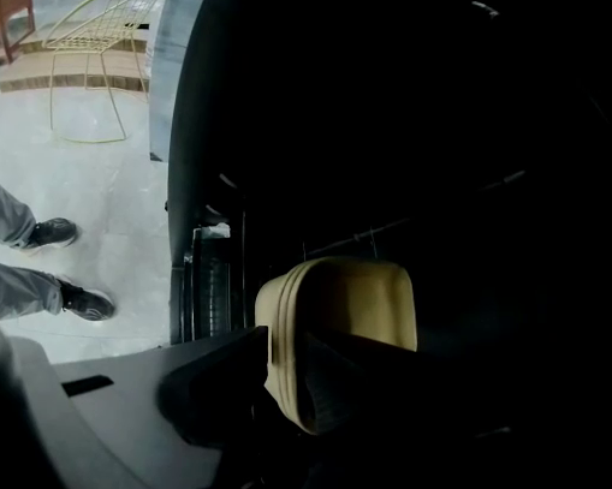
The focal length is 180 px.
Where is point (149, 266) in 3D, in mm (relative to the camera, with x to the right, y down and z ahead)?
(-610, 87, 564)

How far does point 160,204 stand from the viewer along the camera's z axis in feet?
2.083

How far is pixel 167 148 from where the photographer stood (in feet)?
1.985

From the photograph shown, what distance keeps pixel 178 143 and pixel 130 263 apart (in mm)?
714

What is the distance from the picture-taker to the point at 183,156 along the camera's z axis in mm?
126

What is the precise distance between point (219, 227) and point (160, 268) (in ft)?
1.826

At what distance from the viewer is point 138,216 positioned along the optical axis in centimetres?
56.6

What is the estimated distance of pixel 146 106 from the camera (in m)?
0.628

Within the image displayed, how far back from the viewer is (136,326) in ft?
1.573

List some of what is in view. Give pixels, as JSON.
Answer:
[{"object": "tan container", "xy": [348, 305]}]

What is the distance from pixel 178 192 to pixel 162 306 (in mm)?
645

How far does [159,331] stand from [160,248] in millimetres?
333

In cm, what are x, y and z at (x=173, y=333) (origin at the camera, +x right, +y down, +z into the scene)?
(-48.0, 33.2, 52.8)

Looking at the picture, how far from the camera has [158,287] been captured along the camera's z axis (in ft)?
1.868

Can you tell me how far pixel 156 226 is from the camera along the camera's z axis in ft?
2.005

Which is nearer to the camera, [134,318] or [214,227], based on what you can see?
[214,227]
